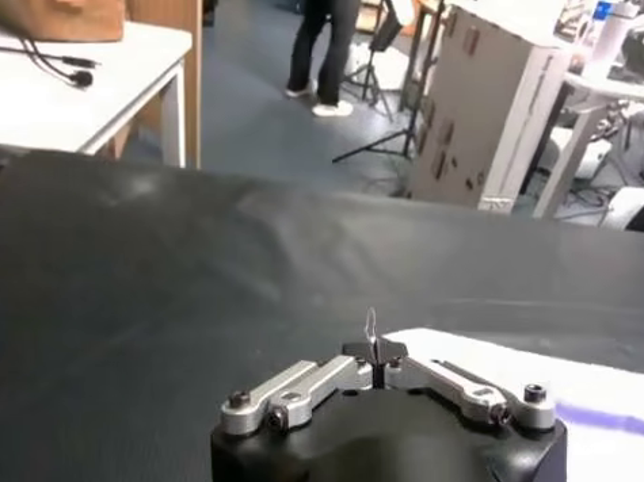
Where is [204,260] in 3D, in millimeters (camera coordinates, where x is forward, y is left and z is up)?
(393, 101, -17)

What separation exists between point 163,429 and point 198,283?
131 mm

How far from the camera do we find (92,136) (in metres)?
0.591

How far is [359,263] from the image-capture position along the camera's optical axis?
1.370 ft

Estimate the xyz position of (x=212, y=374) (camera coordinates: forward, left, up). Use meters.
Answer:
(0.295, 0.071, -0.087)

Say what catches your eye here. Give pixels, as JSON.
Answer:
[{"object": "shirt", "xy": [585, 389]}]

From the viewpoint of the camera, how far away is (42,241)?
38.8 centimetres

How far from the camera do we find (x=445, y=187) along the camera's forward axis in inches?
62.51

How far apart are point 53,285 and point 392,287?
26.7 centimetres

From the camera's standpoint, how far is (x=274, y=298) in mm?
364

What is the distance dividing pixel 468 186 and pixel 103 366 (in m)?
1.287

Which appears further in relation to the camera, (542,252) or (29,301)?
(542,252)

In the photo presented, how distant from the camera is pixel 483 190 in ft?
4.219

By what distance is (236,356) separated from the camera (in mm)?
310

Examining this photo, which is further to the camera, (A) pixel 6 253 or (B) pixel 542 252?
(B) pixel 542 252

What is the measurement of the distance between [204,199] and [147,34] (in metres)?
0.795

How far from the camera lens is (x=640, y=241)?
52.8cm
